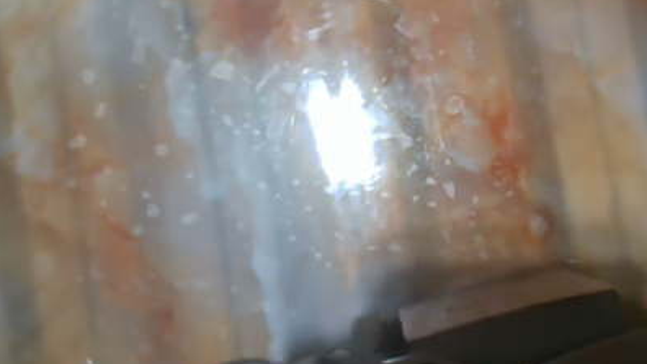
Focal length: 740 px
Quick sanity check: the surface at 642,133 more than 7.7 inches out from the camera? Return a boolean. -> True
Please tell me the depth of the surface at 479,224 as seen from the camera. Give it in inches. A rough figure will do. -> 10 inches.
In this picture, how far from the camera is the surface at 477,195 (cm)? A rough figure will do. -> 25 centimeters.
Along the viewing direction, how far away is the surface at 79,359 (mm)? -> 259 millimeters.
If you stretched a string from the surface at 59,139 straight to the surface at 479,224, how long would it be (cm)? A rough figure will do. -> 15 centimeters.
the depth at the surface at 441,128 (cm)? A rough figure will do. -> 25 centimeters.
